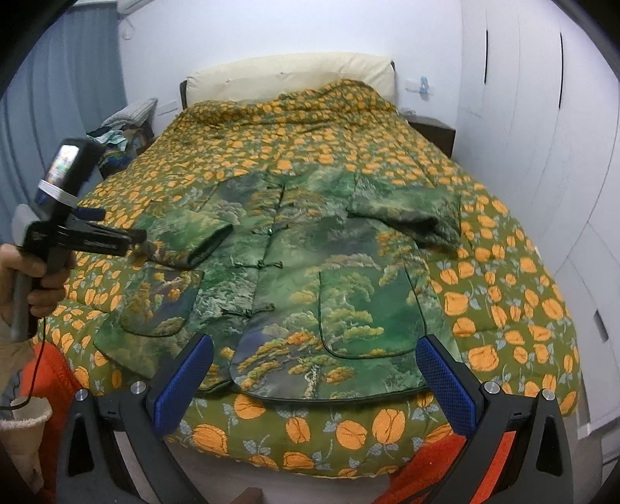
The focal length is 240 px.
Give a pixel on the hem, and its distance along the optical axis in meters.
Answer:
(329, 396), 0.230 meters

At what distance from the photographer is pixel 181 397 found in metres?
0.076

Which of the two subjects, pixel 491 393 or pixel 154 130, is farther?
pixel 154 130

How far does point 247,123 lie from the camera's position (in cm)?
124.7

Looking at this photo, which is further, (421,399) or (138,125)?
(138,125)

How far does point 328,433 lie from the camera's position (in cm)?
22.3

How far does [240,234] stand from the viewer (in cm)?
48.9

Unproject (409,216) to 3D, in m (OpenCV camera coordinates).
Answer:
(0.182, -0.092, 0.412)

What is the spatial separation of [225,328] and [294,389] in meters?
0.144

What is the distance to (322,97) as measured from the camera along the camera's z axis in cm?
131.2

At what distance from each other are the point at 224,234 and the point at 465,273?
0.487m

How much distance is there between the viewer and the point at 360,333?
0.932 ft

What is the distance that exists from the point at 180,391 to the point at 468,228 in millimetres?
571

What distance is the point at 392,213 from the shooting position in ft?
1.404

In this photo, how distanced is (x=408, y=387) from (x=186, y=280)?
15.58 inches

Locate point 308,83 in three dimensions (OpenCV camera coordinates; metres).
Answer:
(-0.026, -1.359, 1.388)

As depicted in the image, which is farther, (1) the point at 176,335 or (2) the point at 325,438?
(1) the point at 176,335

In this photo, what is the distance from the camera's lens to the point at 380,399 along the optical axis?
0.753 ft
